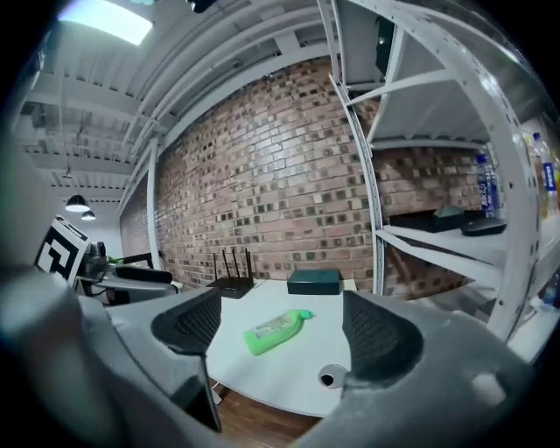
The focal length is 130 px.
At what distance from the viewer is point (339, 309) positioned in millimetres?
414

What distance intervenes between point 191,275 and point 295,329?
1221 mm

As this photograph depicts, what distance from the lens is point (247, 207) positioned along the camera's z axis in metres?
0.823

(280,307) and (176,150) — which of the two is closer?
(280,307)

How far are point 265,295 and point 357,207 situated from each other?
62.3 centimetres

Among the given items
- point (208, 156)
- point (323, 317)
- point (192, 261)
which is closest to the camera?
point (323, 317)

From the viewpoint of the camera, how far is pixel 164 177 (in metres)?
1.269

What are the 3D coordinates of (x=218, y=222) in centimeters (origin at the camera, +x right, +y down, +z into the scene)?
(-46.6, -1.1, 92.2)

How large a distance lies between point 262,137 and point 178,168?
40.63 inches

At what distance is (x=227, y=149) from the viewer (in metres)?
0.872

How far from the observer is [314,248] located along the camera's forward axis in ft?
2.233

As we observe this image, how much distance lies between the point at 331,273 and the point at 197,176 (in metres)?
1.246

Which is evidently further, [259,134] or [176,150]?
[176,150]

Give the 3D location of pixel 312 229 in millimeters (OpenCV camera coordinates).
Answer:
(164, 29, 681)

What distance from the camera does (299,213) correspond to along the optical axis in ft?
2.305

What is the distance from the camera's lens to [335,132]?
0.607m

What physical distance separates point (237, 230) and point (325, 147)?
735mm

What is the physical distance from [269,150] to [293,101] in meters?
0.386

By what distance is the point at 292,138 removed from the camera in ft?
2.281

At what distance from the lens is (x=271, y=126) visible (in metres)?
0.740

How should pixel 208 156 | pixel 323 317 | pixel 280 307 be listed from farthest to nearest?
1. pixel 208 156
2. pixel 280 307
3. pixel 323 317

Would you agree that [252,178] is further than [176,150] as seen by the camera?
No

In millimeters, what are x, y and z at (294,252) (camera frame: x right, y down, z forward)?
(72, 157, 722)
